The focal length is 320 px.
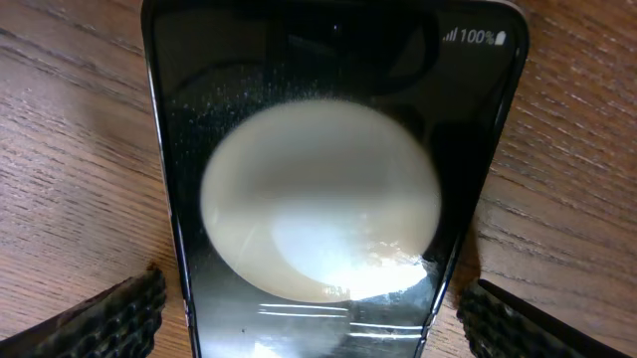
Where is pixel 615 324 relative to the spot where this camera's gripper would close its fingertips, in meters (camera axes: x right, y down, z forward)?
(0.097, 0.013, 0.008)

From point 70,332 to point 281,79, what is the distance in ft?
0.21

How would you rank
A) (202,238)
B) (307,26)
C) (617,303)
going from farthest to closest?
(617,303) > (202,238) > (307,26)

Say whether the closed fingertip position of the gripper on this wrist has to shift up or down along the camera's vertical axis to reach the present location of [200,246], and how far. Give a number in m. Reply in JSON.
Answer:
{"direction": "up", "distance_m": 0.017}

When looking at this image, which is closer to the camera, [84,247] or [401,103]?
[401,103]

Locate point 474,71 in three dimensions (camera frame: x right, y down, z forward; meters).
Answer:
(0.030, -0.021, 0.062)

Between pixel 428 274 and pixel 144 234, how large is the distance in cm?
7.7

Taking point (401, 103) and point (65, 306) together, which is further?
point (65, 306)

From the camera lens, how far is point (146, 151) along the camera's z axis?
0.08 metres

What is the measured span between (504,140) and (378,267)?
0.141 feet

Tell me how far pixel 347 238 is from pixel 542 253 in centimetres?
5.9

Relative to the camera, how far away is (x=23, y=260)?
92mm

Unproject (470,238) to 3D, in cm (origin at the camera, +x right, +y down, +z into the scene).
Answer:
(4.1, 1.6, 8.9)

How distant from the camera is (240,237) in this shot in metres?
0.08

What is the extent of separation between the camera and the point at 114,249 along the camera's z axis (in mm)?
90

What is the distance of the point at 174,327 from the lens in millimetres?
104

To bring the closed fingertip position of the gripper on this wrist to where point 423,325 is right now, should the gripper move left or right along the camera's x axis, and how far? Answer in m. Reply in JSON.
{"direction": "right", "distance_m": 0.031}

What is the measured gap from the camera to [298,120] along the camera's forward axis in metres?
0.07

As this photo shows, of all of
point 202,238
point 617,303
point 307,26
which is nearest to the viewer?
point 307,26

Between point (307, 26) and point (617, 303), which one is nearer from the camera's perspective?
point (307, 26)

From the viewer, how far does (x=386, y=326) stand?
9.4 centimetres

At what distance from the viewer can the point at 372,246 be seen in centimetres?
7.9

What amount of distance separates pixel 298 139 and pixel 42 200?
71 millimetres

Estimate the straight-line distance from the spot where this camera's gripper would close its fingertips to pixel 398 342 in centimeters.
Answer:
3.0

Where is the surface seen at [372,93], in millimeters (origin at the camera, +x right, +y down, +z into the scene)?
(11, -17, 64)

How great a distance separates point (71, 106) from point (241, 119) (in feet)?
0.14

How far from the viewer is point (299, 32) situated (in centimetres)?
6.0
